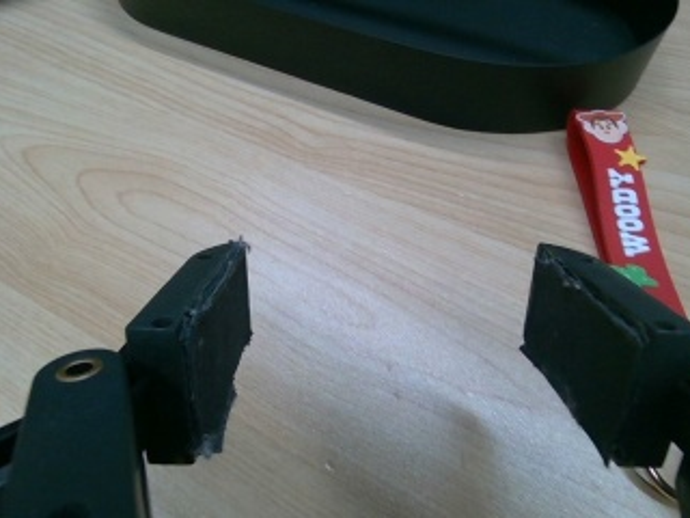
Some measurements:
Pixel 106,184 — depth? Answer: 17.3 centimetres.
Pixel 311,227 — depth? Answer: 15.9 centimetres.
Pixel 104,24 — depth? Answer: 24.4 centimetres.
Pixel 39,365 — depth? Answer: 13.0 centimetres.
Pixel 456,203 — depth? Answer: 16.6 centimetres.
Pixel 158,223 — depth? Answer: 16.1 centimetres.
